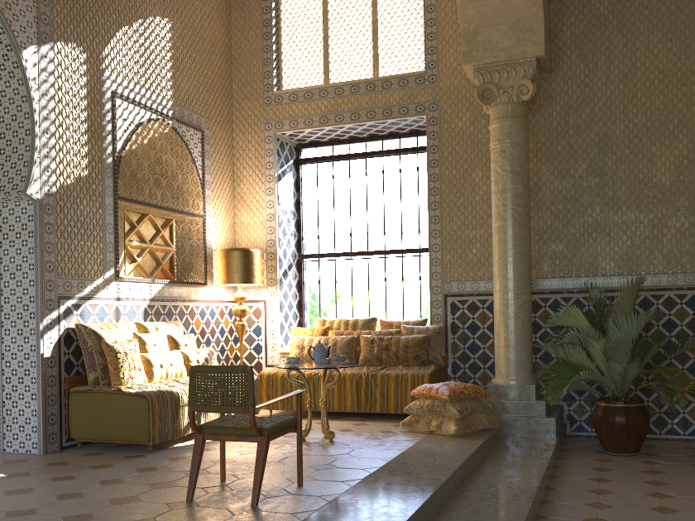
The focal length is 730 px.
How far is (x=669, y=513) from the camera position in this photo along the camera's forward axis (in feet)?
22.9

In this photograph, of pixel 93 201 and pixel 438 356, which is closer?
pixel 93 201

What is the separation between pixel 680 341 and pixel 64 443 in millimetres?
8854

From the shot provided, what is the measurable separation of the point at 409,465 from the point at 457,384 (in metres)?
2.45

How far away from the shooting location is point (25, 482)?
7.23 metres

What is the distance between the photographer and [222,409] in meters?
6.32

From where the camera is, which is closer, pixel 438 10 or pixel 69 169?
pixel 69 169

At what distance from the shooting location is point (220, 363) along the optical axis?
12.9m

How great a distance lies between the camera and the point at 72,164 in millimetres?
9601

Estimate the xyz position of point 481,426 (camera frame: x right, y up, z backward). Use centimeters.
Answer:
(183, -225, -984)

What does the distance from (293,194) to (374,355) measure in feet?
13.0

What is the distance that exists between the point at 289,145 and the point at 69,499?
887 cm

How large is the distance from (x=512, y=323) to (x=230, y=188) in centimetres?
579

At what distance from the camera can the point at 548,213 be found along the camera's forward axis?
1178 centimetres

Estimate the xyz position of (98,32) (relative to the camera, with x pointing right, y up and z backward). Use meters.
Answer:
(-3.42, 3.12, -10.27)

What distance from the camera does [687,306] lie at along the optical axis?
10995 mm

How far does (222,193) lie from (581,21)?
260 inches

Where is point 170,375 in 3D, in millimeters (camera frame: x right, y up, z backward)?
(-2443, -1588, -9981)

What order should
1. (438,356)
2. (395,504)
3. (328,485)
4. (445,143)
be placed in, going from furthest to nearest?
1. (445,143)
2. (438,356)
3. (328,485)
4. (395,504)

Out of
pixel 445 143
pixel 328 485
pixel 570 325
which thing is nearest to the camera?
pixel 328 485

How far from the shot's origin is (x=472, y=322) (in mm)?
12065

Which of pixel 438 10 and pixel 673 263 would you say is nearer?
pixel 673 263

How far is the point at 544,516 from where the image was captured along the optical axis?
696cm
